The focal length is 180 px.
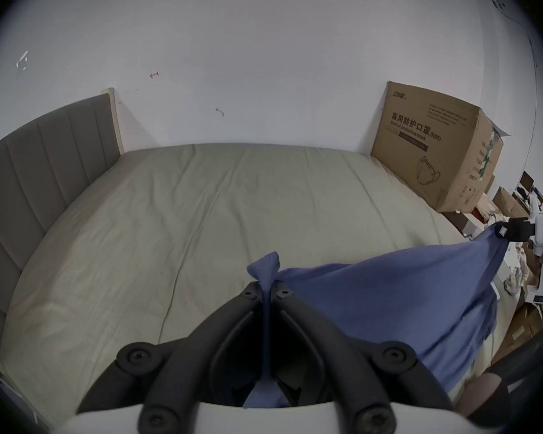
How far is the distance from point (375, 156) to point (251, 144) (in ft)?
2.535

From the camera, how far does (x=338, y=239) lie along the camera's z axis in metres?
0.411

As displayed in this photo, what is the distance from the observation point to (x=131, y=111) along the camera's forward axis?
65.0 centimetres

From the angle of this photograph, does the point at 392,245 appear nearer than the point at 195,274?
No

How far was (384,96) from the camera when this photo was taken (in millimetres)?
789

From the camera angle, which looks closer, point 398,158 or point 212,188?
point 212,188

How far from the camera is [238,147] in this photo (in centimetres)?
82.0

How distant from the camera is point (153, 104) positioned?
66.8 cm

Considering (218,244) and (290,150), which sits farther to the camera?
(290,150)

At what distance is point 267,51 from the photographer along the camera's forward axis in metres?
0.607

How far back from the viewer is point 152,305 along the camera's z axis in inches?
9.53

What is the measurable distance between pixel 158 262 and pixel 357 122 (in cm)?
113.3

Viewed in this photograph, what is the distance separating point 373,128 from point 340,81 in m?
0.368

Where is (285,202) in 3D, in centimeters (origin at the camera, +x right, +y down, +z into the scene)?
(4.0, -4.0, 50.2)

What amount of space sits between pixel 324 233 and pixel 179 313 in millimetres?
346

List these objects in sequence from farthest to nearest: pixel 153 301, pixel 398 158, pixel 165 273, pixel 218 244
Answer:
pixel 398 158 > pixel 218 244 > pixel 165 273 > pixel 153 301

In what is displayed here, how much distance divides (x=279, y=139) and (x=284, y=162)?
0.907 ft

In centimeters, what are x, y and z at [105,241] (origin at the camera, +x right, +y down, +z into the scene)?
(-39.9, 6.5, 31.6)

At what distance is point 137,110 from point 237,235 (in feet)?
2.924

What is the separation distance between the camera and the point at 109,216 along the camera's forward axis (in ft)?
1.244

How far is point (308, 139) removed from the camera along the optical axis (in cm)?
93.5

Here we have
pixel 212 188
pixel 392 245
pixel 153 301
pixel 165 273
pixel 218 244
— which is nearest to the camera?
pixel 153 301

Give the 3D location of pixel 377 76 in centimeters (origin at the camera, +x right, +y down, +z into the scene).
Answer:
(61.8, -78.7, 70.9)
